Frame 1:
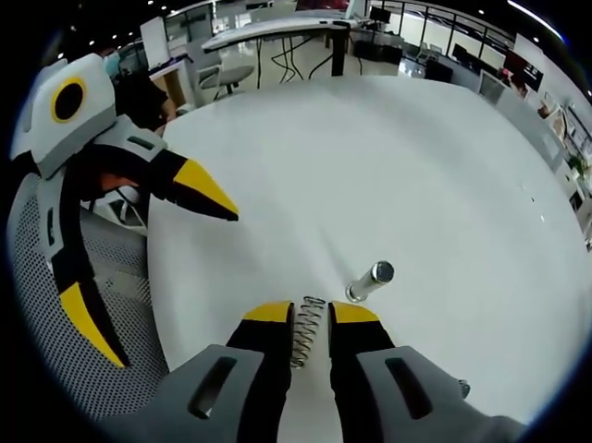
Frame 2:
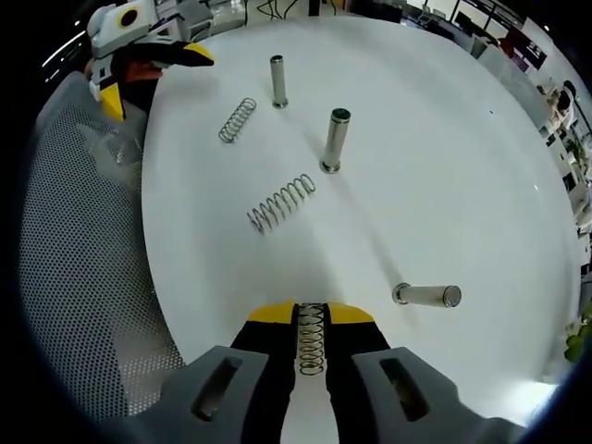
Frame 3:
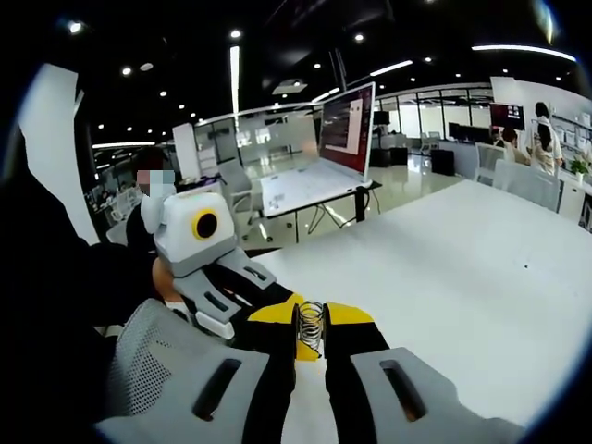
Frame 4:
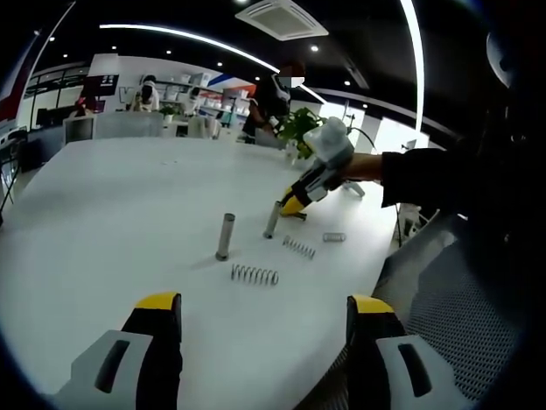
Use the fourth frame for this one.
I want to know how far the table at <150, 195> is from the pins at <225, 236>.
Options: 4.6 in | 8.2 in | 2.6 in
8.2 in
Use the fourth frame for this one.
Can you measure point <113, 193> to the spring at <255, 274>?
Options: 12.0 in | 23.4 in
12.0 in
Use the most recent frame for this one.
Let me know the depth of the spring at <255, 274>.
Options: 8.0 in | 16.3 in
8.0 in
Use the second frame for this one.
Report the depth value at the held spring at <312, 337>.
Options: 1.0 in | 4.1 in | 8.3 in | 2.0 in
4.1 in
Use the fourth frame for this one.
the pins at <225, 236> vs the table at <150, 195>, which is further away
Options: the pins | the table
the table
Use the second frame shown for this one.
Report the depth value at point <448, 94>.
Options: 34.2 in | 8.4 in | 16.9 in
8.4 in
